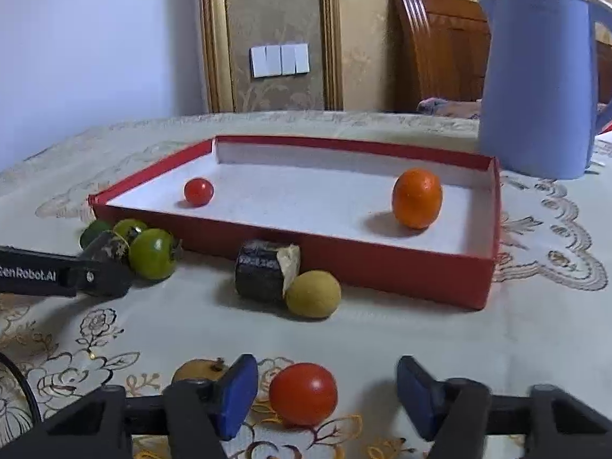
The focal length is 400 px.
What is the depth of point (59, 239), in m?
0.318
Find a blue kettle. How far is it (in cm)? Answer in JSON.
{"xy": [540, 117], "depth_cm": 38.4}
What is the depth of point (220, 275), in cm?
25.6
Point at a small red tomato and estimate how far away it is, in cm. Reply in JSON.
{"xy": [303, 391], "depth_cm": 14.8}
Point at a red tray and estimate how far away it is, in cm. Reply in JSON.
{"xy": [318, 194], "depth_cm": 35.8}
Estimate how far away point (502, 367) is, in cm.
17.4
